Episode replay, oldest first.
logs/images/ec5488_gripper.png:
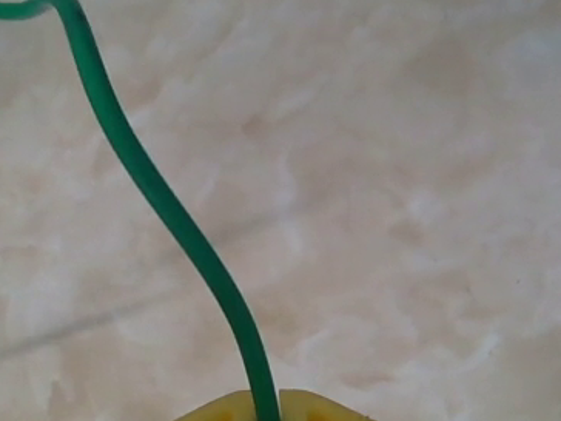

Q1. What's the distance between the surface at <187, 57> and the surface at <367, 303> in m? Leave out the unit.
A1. 0.132

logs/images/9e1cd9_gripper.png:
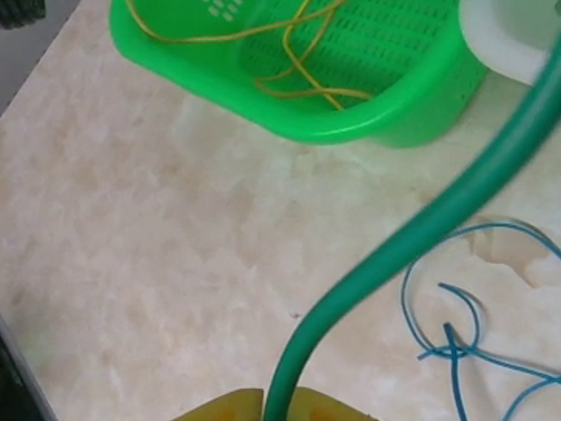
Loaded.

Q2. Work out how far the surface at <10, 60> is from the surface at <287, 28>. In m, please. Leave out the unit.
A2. 0.393

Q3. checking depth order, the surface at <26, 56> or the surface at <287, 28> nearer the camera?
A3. surface at <287, 28>

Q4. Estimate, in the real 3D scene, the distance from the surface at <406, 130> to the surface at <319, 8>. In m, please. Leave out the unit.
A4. 0.157

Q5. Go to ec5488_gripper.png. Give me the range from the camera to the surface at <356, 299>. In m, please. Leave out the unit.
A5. 0.254

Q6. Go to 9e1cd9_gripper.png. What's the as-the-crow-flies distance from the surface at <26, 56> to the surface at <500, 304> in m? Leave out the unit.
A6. 0.593

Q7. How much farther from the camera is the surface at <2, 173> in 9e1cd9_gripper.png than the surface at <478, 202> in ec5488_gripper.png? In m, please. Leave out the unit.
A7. 0.342

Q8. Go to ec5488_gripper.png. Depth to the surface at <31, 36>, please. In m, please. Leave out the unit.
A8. 0.275

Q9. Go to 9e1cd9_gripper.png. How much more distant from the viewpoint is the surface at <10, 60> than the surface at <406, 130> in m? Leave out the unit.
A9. 0.359

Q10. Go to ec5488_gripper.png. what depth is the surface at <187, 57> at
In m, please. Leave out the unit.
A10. 0.266

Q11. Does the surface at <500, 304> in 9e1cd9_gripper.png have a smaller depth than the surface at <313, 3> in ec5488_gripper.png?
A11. no

